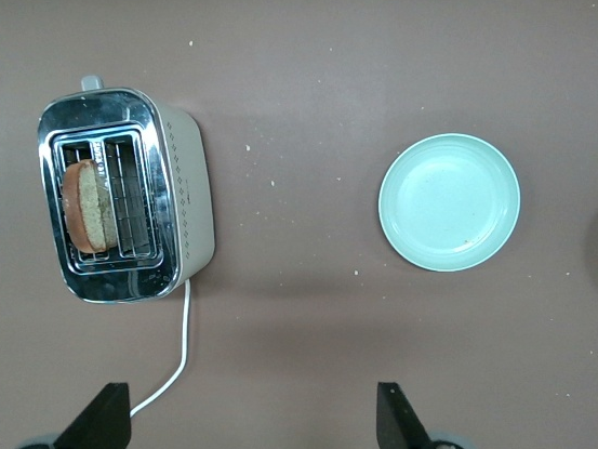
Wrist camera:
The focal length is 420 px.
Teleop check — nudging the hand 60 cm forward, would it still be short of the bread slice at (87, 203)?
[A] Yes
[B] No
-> B
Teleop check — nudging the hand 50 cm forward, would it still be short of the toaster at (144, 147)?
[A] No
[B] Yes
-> A
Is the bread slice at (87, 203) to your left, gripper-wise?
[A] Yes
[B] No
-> A
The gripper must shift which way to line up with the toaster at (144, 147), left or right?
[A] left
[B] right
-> A
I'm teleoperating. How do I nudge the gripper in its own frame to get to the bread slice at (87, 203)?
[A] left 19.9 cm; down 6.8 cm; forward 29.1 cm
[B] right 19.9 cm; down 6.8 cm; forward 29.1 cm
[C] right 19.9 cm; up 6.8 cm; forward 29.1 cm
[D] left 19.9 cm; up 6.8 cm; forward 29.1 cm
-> D
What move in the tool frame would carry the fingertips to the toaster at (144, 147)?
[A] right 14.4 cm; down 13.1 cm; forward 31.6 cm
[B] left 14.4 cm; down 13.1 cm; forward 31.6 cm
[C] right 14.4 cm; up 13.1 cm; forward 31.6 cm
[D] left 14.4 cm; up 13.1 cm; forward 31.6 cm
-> D
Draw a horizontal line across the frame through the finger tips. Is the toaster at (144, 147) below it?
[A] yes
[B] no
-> B
